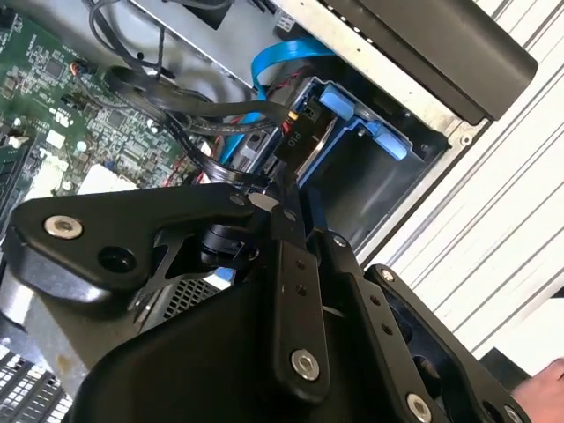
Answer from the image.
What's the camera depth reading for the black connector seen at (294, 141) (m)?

0.164 m

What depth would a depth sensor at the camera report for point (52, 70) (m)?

0.285 m

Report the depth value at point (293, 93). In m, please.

0.169 m

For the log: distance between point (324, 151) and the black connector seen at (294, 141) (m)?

0.045 m

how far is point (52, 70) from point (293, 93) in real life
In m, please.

0.234 m

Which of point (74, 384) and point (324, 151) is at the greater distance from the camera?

point (324, 151)

